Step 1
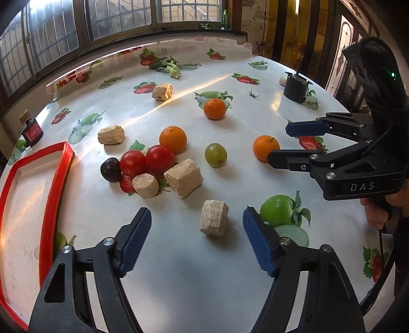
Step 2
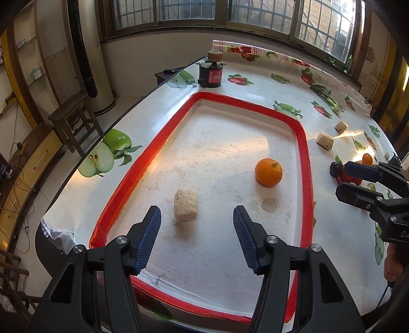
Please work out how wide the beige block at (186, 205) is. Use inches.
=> 0.9 inches
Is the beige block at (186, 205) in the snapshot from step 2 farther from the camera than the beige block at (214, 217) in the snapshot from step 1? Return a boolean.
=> True
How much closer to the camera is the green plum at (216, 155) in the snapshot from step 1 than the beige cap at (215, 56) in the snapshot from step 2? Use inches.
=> 4.7 inches
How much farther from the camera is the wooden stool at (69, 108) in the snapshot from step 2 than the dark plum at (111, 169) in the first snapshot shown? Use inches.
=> 30.0 inches
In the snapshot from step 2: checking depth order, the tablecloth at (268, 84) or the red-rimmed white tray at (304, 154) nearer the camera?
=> The red-rimmed white tray
